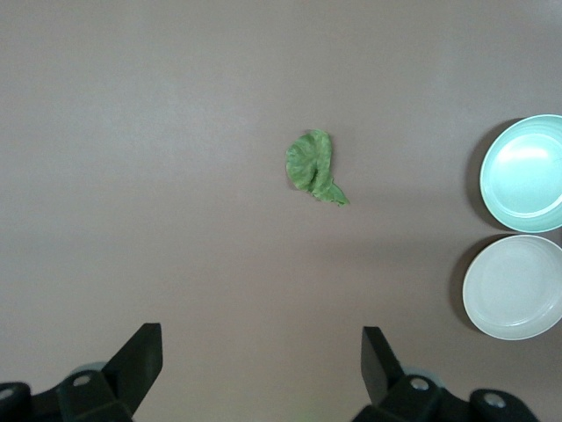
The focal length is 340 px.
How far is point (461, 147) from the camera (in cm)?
59.2
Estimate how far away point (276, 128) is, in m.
0.593
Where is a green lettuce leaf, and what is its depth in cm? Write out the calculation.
Location: (309, 156)
Opposite edges: (302, 137), (321, 200)
Apparent size = √((321 - 302)² + (200 - 137)²) = 66 px
True size ≈ 11.4 cm
Distance from the camera = focal length · true size / apparent size = 340 · 11.4 / 66 = 58.7 cm
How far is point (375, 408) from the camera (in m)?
0.089
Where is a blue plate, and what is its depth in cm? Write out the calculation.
Location: (522, 166)
Opposite edges: (521, 120), (521, 230)
Apparent size = 230 - 120 = 110 px
True size ≈ 18.7 cm
Distance from the camera = focal length · true size / apparent size = 340 · 18.7 / 110 = 57.8 cm
